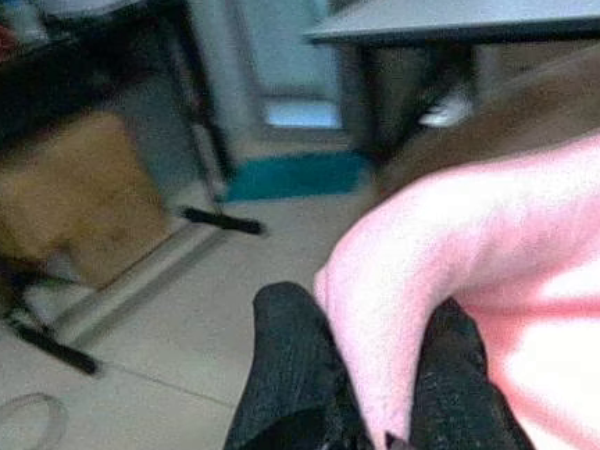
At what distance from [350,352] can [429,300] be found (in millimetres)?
13

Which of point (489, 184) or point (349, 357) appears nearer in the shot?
point (349, 357)

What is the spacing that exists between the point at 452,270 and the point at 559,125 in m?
0.47

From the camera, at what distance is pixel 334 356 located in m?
0.07

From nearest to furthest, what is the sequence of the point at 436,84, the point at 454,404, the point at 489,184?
the point at 454,404 → the point at 489,184 → the point at 436,84

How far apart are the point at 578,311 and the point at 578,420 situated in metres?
0.02

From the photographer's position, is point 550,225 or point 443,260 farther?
point 550,225

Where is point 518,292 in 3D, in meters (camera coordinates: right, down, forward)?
(0.042, 0.013, 0.107)

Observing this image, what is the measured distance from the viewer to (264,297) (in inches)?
3.09

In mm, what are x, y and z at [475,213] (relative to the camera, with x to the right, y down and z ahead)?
(27, -2, 85)

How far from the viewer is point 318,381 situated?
6.2 cm

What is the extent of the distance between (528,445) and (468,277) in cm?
2.9

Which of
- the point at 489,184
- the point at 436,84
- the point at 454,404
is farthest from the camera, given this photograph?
the point at 436,84

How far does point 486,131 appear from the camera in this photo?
50.2cm

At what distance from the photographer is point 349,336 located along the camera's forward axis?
0.07 metres

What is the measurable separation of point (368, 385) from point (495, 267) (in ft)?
0.13

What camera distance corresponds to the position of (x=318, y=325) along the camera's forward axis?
0.07 m

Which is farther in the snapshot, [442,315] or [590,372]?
[590,372]

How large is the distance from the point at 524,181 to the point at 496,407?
48 millimetres

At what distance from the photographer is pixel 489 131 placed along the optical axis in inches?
19.72

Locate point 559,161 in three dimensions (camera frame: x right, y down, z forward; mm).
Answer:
(48, -12, 104)

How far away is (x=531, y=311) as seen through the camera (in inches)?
4.26

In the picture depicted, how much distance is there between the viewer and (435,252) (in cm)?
7.5
